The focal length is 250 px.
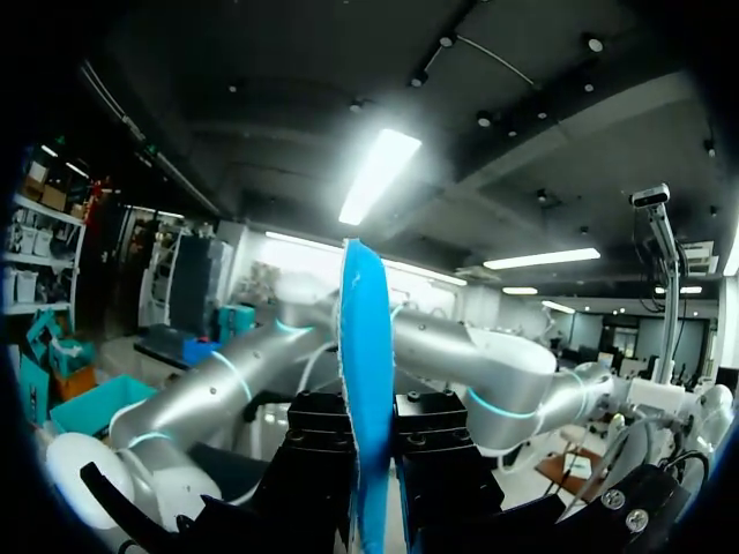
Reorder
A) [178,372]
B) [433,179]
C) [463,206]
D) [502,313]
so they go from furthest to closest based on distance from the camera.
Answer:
[502,313] → [463,206] → [433,179] → [178,372]

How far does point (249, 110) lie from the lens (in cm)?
201.5

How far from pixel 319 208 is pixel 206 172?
232.7 cm

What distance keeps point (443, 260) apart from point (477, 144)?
10.998 feet

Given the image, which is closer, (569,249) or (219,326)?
(219,326)

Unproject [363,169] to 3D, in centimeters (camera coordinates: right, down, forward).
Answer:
(-12.8, -111.3, 219.2)

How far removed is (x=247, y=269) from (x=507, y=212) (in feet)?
16.271

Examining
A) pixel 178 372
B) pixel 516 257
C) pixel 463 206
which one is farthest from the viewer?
pixel 516 257

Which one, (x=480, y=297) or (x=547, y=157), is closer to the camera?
(x=547, y=157)

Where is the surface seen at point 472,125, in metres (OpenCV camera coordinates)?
(0.923, -1.516, 1.846)

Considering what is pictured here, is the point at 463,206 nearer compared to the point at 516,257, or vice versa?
the point at 463,206

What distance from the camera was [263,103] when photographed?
194.8 centimetres

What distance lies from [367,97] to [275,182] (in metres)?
2.574

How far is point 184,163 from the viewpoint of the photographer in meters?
2.686

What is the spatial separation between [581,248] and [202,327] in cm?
458.0

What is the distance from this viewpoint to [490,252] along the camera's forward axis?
4507 millimetres

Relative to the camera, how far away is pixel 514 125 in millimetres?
1515

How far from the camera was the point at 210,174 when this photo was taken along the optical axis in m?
3.298

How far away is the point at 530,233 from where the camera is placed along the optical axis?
3178mm

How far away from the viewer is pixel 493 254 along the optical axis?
4.498 metres

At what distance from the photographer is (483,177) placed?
84.22 inches

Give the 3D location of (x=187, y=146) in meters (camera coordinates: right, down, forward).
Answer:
(-2.864, -2.089, 2.415)

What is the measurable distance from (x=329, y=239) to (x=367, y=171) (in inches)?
112.43
